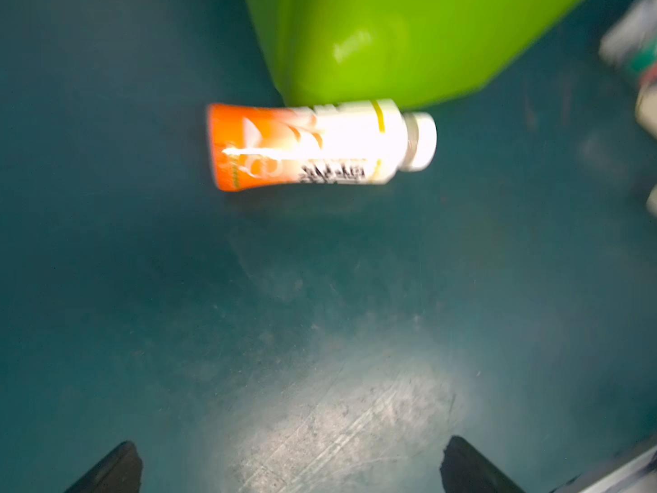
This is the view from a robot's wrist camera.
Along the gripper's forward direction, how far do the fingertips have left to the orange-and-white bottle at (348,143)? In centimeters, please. Approx. 18.0 cm.
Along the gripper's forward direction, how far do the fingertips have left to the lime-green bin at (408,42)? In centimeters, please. Approx. 18.5 cm.
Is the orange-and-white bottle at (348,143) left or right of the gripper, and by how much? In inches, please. 1.8 in right.
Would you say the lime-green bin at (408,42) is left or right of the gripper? Right.
